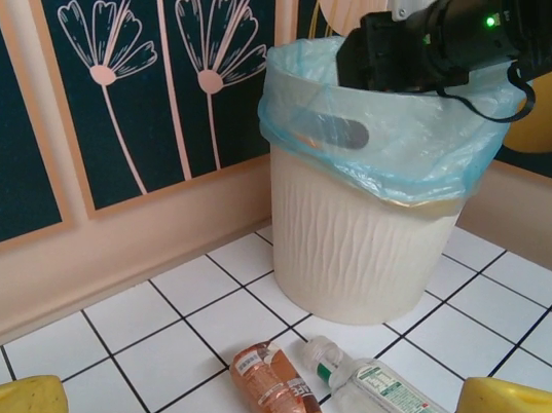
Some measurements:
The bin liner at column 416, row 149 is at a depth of 35.7 cm.
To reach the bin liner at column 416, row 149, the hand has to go right.
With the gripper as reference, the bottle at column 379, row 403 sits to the right.
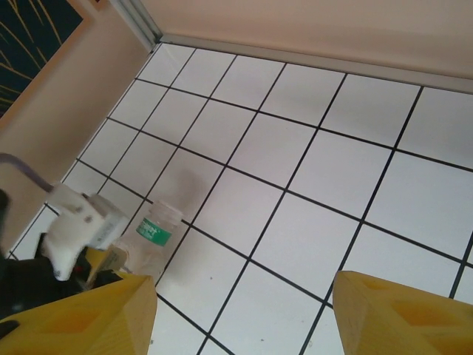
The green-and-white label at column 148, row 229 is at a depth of 34.4 cm.
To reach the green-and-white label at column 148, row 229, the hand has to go left.
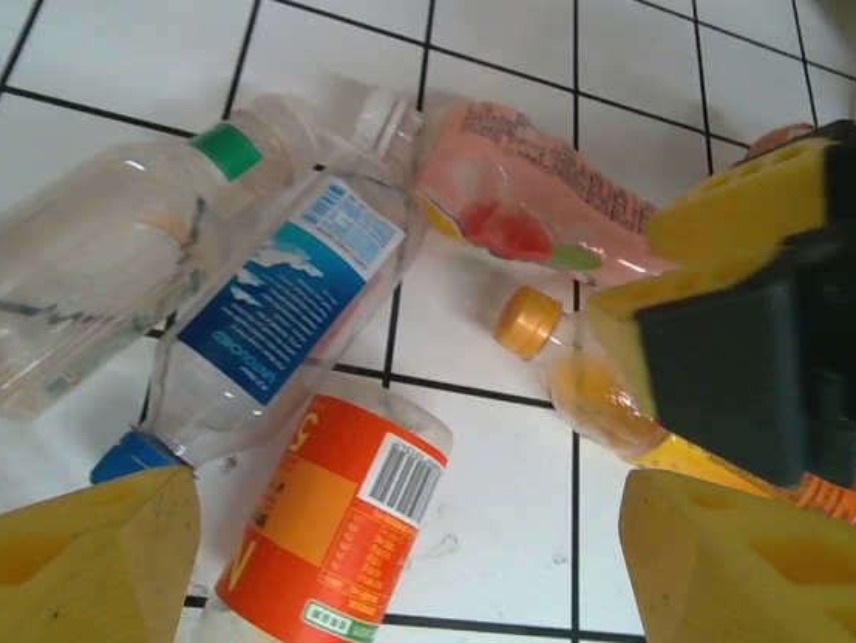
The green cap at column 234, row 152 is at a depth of 24.9 cm.
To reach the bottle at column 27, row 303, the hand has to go left.
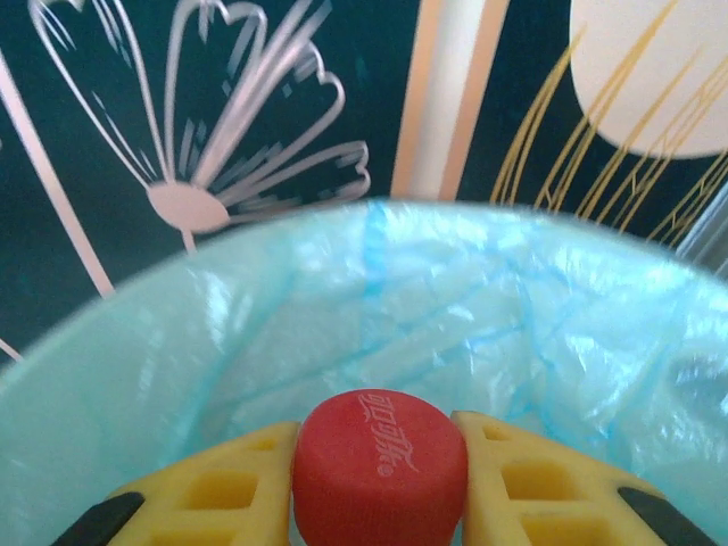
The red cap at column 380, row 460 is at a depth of 7.1 cm.
